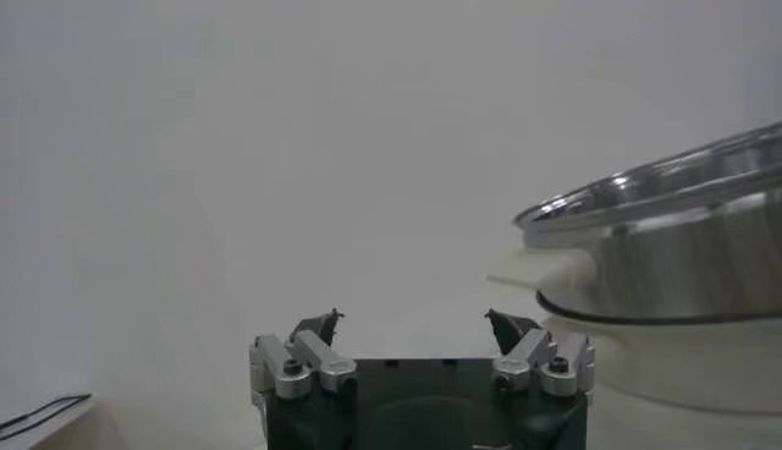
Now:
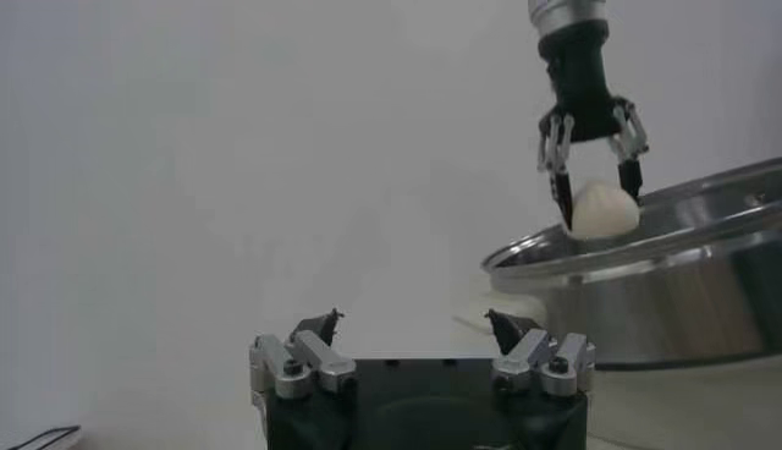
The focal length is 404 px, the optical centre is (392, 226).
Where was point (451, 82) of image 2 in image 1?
[466, 43]
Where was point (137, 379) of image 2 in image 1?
[146, 348]
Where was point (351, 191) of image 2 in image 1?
[362, 156]
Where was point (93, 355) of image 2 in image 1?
[100, 324]
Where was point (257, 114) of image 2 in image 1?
[264, 75]
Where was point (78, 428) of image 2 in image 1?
[89, 396]
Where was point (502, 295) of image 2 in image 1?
[539, 251]
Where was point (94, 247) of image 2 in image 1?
[98, 214]
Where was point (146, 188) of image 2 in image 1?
[149, 153]
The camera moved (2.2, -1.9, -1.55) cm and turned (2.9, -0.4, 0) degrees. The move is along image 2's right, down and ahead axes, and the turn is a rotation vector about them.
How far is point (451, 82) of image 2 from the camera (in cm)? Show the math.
Same point in image 1: (466, 43)
Lens distortion: small
With the camera's turn undone = (466, 43) rotated by (-2.9, 0.4, 0) degrees = (467, 67)
Shift in x = 467 - 451 = 16 px
Pixels from centre = 467 - 392 = 75 px
Depth = (focal length · move right - pixels from centre · move ahead) / shift = (404 · 2.2 - 75 · (-1.55)) / 16 = (888.8 - (-116.25)) / 16 = 1005.05 / 16 = 62.8 cm
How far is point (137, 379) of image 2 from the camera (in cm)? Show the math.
Same point in image 1: (146, 348)
Lens distortion: small
With the camera's turn undone = (146, 348) rotated by (-2.9, 0.4, 0) degrees = (146, 370)
Shift in x = 146 - 137 = 9 px, too small to triangulate
Estimated depth ≈ 57.3 cm
